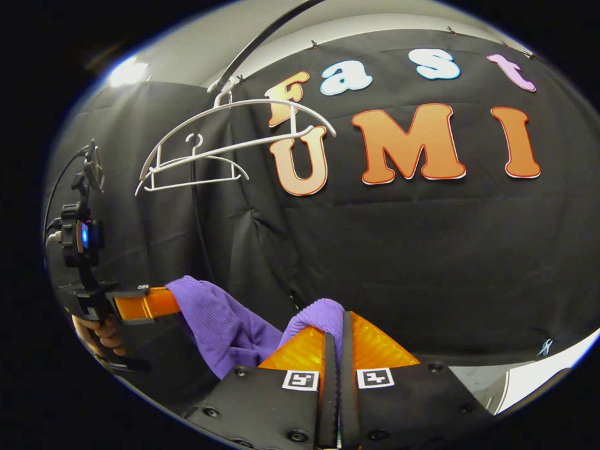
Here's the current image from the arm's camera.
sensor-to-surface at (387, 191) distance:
685 millimeters
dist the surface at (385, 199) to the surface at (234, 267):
839 millimeters
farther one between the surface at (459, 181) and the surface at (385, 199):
The surface at (385, 199)
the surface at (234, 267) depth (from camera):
1022 millimeters
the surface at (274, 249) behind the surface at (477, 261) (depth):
628 millimeters
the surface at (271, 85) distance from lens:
885 millimeters
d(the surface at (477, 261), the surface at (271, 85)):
1422 millimeters
